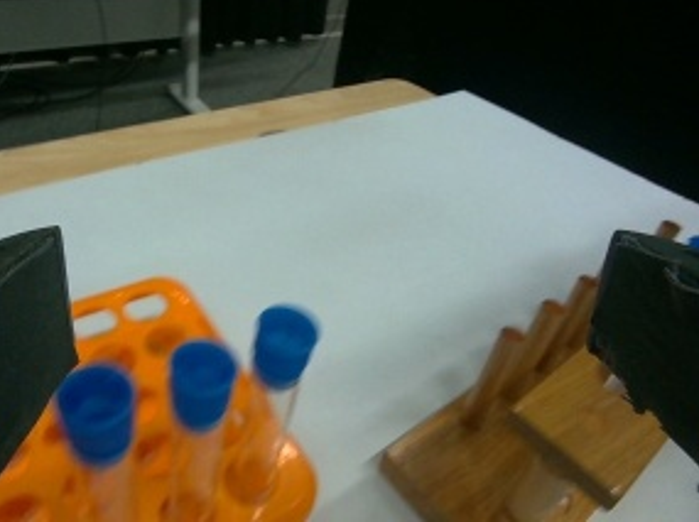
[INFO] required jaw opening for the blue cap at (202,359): 1.4 centimetres.
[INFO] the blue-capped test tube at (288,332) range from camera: 13.6 centimetres.
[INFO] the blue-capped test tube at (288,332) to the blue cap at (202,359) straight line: 2.3 centimetres.
